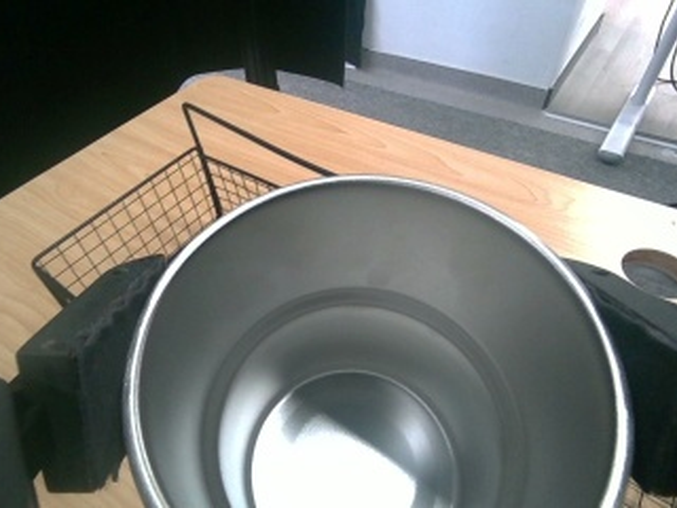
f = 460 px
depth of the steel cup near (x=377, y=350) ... 10.3 cm.
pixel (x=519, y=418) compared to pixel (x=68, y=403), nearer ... Pixel (x=68, y=403).
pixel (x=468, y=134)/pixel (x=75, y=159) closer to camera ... Pixel (x=75, y=159).
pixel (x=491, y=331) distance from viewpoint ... 8.8 cm.
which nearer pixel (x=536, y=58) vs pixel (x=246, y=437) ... Pixel (x=246, y=437).
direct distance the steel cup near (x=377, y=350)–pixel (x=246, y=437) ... 3.3 cm.
